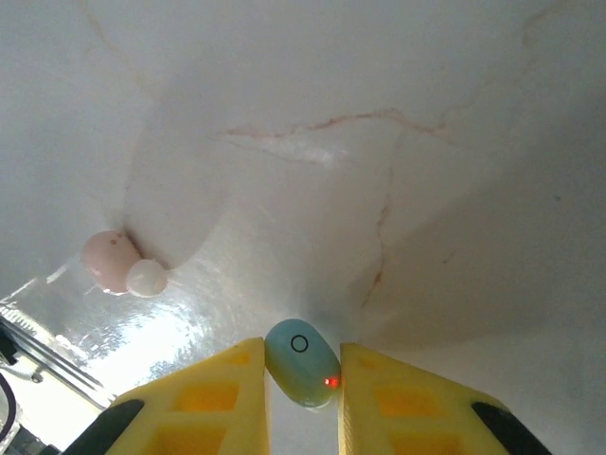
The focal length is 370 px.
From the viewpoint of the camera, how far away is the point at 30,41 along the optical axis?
0.092 m

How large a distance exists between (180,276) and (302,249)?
2.08 inches

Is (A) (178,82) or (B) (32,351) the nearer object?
(A) (178,82)

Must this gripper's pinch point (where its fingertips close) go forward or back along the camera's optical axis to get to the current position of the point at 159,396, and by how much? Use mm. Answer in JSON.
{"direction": "back", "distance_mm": 29}

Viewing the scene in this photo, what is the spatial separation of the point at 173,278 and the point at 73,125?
0.177 ft

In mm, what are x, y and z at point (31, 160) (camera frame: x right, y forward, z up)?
(-92, 126, 22)

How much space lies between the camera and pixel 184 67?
0.074m

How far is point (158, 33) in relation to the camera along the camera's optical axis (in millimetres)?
72

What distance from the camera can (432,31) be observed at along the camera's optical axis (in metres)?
0.050

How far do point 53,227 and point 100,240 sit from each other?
49 millimetres

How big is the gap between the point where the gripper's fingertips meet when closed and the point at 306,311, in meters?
0.012

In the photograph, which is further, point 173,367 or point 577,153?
point 173,367

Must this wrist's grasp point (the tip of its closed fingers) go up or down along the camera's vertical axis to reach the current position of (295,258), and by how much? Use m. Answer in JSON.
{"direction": "up", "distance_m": 0.026}

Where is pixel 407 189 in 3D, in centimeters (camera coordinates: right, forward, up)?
(1.9, 6.5, 0.6)

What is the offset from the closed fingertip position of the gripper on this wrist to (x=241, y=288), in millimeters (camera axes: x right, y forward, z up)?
(-18, 13, 16)

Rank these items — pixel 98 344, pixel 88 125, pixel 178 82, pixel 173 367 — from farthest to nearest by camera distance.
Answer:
pixel 98 344, pixel 173 367, pixel 88 125, pixel 178 82

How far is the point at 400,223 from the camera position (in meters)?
0.069

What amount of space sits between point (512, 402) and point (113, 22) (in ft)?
0.385

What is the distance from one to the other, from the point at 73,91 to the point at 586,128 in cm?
10.9

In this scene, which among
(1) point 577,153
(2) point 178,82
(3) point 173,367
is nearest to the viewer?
(1) point 577,153

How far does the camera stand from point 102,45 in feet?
0.266

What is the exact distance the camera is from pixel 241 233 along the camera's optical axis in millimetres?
93

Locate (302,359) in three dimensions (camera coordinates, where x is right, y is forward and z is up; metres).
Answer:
(0.001, 0.084, -0.030)

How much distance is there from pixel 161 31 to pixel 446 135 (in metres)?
0.057

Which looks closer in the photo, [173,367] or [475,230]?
[475,230]

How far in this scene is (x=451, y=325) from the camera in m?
0.077

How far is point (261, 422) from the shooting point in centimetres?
6.5
